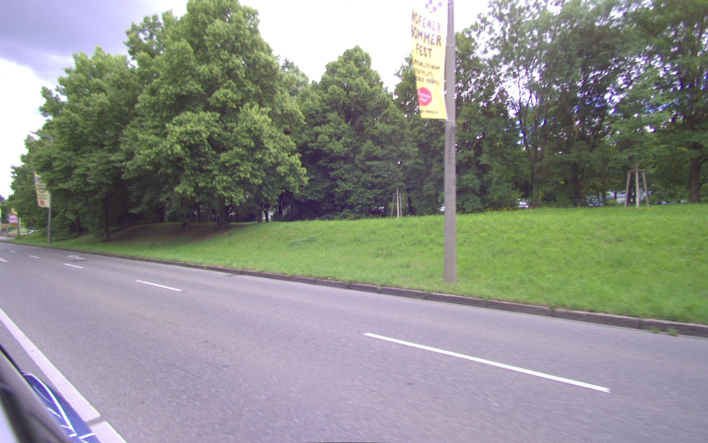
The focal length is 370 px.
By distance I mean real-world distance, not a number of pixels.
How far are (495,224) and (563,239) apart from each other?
278cm

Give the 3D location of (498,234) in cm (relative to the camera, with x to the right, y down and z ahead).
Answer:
(494, 46, 1211)

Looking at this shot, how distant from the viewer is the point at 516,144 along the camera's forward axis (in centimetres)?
3049

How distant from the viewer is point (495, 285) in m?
8.12

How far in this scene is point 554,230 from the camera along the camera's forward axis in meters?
11.4

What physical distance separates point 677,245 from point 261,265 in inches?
471

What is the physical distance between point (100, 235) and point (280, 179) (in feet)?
92.7

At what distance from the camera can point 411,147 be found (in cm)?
3546

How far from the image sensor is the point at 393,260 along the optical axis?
12372 millimetres

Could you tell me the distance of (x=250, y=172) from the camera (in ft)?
72.8

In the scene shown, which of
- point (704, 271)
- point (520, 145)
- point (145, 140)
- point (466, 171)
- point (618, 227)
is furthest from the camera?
point (466, 171)

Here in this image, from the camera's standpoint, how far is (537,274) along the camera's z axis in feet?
28.6

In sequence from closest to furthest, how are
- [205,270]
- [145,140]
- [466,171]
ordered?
[205,270], [145,140], [466,171]

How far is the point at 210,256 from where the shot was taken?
691 inches

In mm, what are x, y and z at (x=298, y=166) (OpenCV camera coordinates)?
(-3322, -3431, 24226)

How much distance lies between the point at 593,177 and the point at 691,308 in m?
29.8

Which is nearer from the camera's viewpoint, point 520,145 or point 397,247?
point 397,247

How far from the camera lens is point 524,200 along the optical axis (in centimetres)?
3840

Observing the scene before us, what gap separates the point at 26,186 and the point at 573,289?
52327 millimetres

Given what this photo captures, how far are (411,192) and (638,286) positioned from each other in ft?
112

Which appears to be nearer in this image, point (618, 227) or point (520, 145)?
point (618, 227)

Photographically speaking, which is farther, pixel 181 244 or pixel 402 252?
pixel 181 244

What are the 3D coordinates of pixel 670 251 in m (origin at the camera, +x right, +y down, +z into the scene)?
(7.74, 0.73, 8.83)
